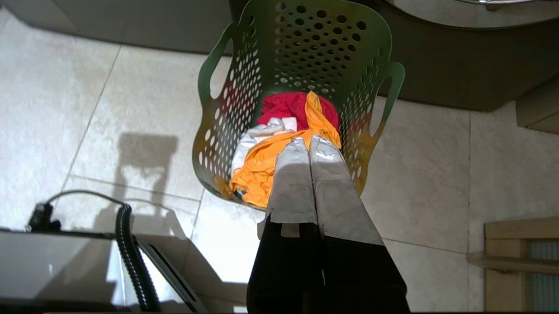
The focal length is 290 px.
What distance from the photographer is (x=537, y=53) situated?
1.843 feet

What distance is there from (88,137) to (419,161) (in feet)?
2.815

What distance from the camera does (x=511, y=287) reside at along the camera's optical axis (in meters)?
0.608

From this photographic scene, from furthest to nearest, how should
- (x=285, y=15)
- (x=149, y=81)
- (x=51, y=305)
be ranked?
(x=149, y=81) → (x=285, y=15) → (x=51, y=305)

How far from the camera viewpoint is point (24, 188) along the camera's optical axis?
0.707m

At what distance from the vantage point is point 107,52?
818 mm

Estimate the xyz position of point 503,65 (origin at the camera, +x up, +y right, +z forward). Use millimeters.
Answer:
(196, 478, 607)

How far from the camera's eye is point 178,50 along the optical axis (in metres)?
0.822

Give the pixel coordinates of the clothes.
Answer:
(279,146)

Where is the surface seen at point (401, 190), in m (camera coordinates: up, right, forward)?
(-0.084, 0.314, 0.742)

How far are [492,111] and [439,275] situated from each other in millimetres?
485

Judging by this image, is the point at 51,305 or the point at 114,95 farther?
the point at 114,95

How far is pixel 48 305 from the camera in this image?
419mm

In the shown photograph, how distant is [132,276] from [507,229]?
76.0cm

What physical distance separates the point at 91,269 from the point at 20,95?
62.0 centimetres

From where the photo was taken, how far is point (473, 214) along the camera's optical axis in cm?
73.4

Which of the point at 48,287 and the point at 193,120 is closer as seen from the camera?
the point at 48,287

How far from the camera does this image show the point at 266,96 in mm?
779
